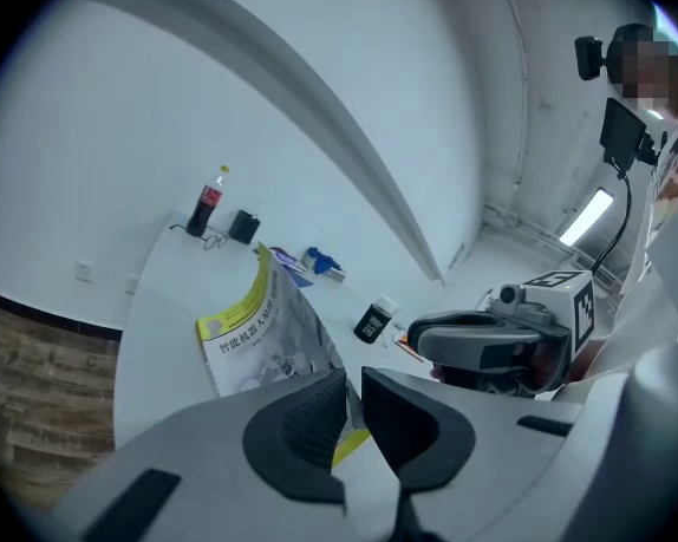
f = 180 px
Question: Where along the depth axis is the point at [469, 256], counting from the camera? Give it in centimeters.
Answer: about 332.9 centimeters

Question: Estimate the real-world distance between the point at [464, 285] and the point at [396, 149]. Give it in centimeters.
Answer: about 340.8 centimeters

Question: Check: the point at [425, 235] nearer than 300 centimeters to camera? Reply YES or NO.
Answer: YES

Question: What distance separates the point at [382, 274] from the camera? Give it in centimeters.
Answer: about 182.7 centimeters

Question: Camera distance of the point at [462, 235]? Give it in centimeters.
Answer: about 253.5 centimeters

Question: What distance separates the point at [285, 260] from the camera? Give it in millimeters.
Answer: about 855 millimeters

